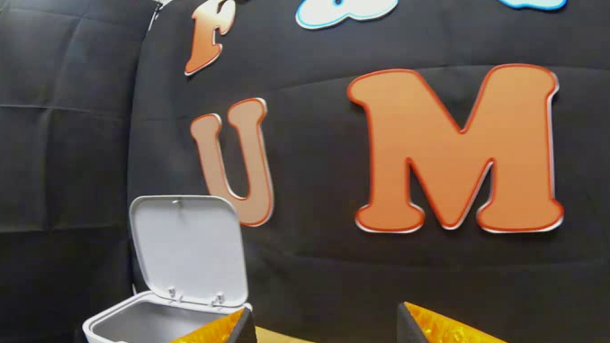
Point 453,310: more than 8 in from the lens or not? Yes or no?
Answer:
yes
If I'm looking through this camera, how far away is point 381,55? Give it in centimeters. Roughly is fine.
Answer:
50 cm
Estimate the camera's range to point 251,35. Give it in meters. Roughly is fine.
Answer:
0.65 m
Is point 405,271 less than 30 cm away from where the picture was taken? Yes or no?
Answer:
no
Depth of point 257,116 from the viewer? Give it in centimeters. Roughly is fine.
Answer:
60 cm
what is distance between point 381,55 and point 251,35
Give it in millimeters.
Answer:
348 mm
